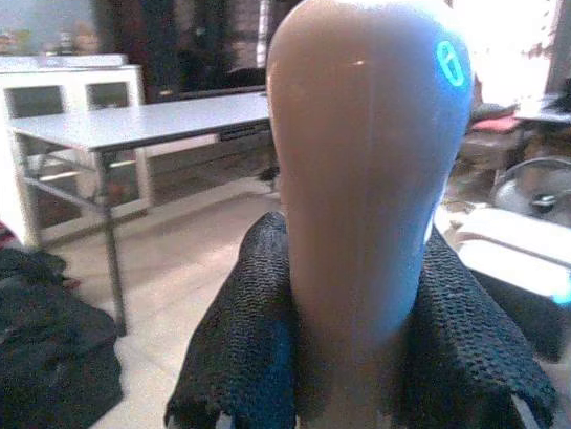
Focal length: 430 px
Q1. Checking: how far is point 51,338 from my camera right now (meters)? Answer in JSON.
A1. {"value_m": 1.009}

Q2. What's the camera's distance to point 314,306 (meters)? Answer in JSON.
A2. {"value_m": 0.065}

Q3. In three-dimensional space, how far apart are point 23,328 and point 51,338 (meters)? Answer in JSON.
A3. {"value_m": 0.064}

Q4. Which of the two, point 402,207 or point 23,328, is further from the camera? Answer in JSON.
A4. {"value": "point 23,328"}

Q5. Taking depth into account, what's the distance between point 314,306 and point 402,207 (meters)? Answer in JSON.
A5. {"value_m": 0.020}

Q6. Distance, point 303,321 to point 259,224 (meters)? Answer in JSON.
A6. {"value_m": 0.024}

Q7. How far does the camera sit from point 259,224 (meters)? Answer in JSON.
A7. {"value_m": 0.084}

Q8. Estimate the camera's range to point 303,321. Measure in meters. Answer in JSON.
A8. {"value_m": 0.068}

